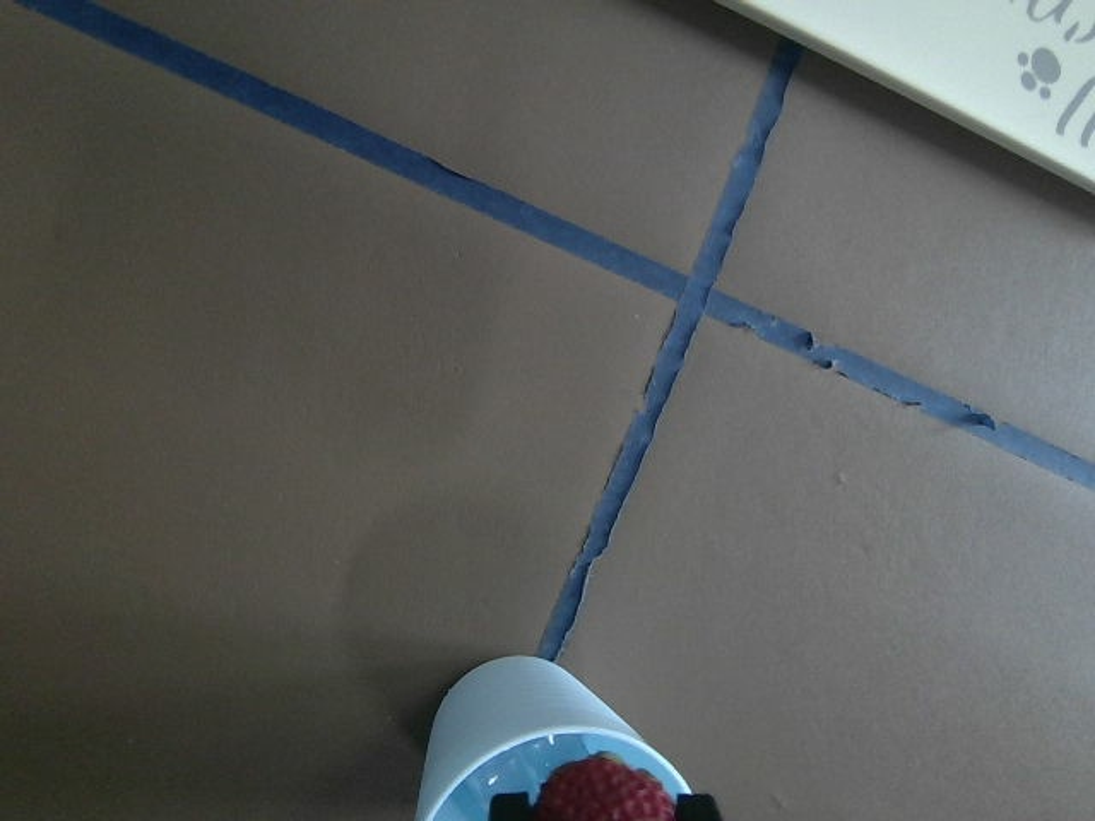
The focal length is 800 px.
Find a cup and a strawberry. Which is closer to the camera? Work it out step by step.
Cup: pixel (519, 717), depth: about 21.4 cm
Strawberry: pixel (594, 787), depth: about 15.4 cm
Compare the depths: 15.4 < 21.4
Closer to the camera: strawberry
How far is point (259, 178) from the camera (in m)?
0.259
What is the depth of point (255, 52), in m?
0.257
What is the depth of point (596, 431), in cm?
28.4
